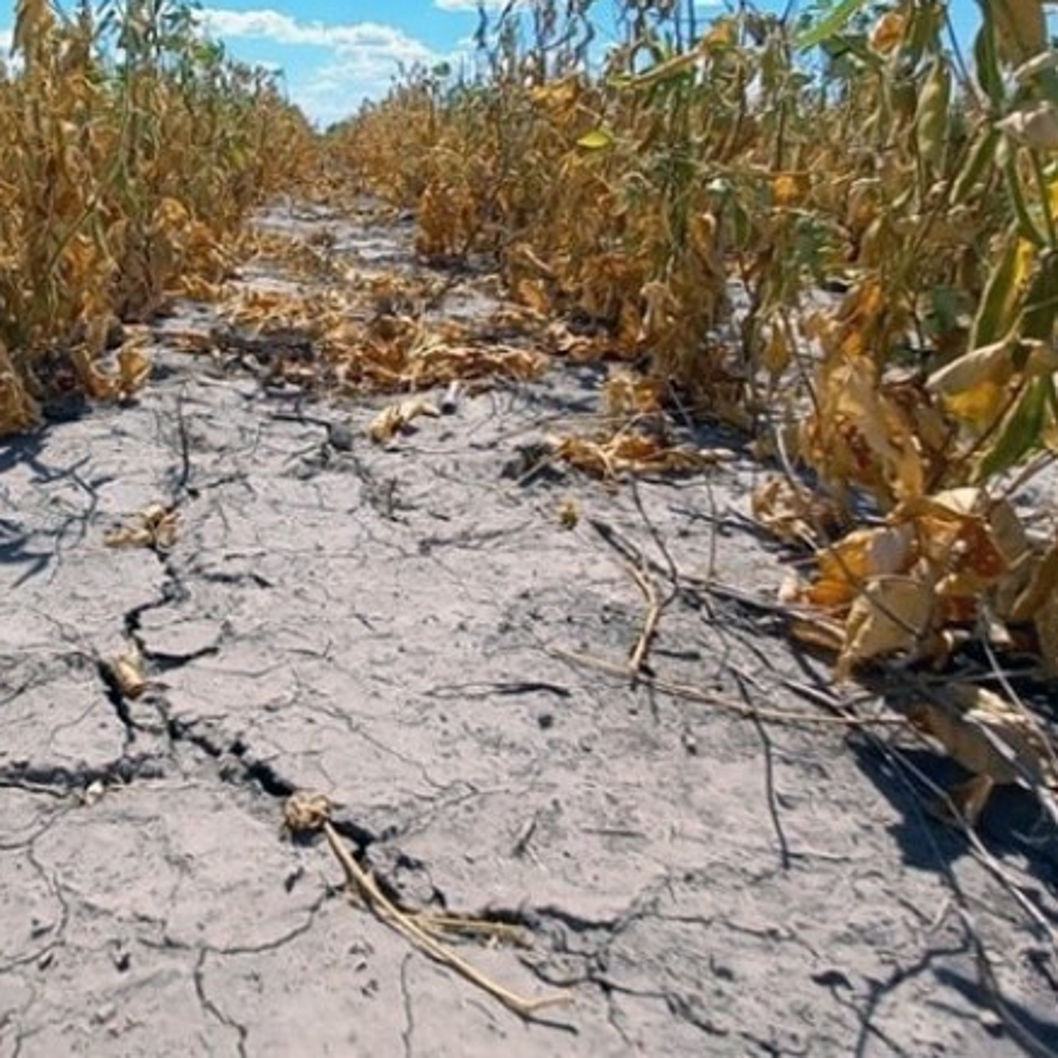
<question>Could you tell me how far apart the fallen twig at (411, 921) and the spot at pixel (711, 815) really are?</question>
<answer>about 12.4cm</answer>
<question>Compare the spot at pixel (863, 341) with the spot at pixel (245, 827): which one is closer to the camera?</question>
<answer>the spot at pixel (245, 827)</answer>
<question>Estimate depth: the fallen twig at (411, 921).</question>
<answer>about 45.9cm</answer>
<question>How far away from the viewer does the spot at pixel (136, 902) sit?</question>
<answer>about 46.6cm</answer>
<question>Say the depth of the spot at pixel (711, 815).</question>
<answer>about 51.5cm</answer>
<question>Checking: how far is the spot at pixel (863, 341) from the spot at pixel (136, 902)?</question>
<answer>about 42.0cm</answer>
